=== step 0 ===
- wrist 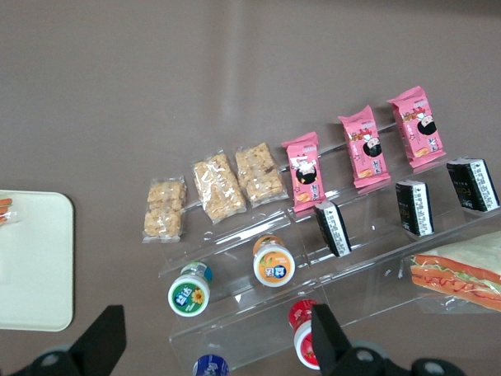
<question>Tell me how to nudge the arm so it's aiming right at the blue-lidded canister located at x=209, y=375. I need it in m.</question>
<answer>0.032 metres left and 0.207 metres down should do it.</answer>
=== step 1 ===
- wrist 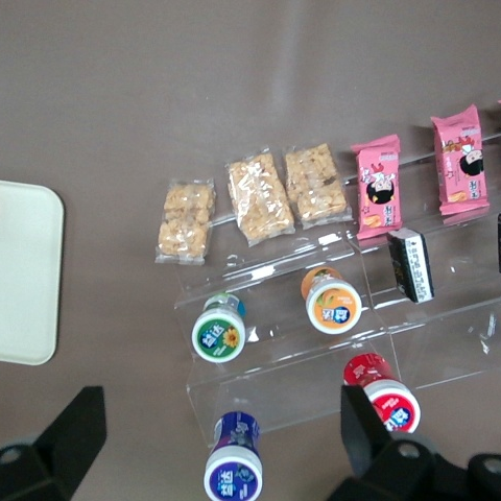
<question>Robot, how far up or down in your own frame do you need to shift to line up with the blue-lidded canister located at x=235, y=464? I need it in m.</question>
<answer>Go 0.172 metres down.</answer>
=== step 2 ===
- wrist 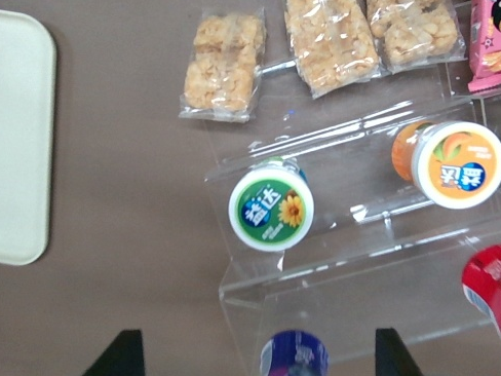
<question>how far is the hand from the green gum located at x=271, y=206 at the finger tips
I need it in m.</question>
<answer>I estimate 0.112 metres.</answer>
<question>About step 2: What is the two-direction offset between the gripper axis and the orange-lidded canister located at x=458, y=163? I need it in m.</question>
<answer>0.116 metres right and 0.062 metres up, then it's aligned.</answer>
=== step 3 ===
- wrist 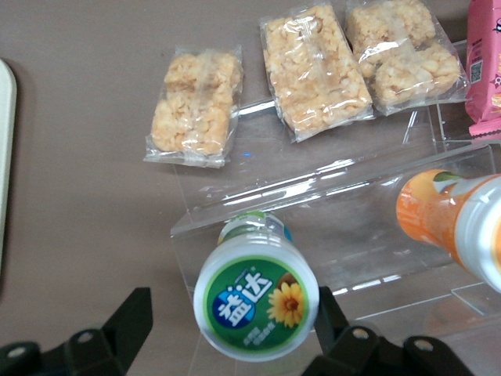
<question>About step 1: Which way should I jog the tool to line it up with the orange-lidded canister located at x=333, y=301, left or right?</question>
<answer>Right, as far as I can tell.</answer>
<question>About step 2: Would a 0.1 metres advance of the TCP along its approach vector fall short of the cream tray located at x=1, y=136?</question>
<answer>yes</answer>
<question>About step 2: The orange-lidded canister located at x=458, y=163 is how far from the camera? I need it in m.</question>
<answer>It's 0.247 metres away.</answer>
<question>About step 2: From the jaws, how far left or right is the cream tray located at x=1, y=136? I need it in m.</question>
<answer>Best guess: 0.300 metres left.</answer>
